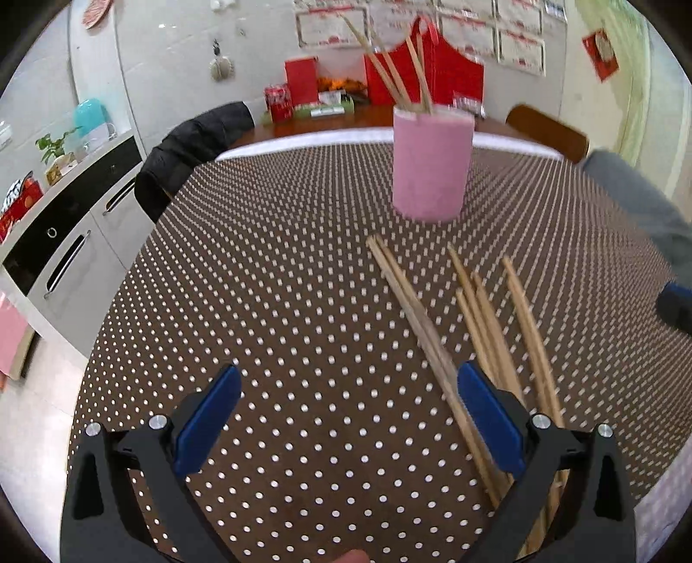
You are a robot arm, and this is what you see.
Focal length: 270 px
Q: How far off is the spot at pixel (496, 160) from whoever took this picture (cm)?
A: It's 38.1 centimetres away.
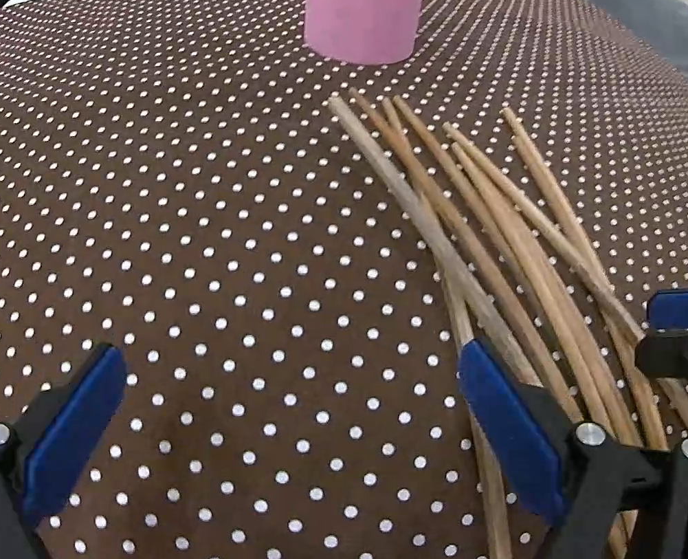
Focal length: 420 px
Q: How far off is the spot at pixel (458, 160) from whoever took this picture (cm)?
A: It's 22.2 centimetres away.
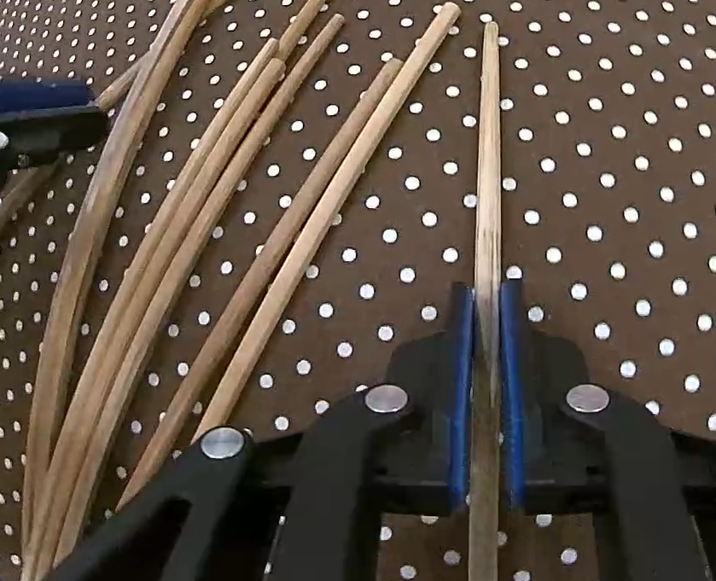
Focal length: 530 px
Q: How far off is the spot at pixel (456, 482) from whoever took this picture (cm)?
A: It's 7.1 centimetres away.
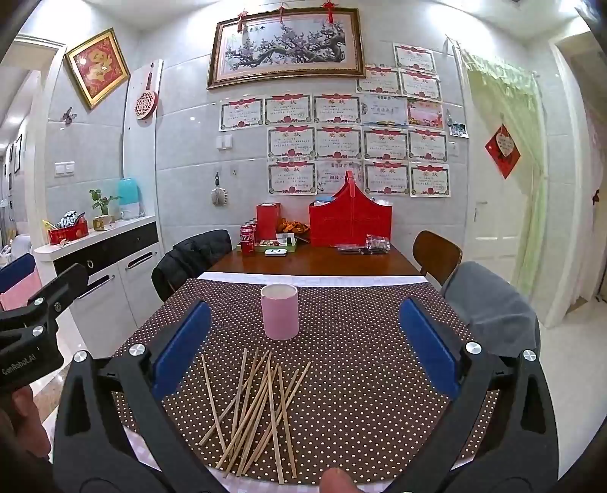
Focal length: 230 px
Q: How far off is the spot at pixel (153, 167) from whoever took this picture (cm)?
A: It's 137.2 centimetres away.
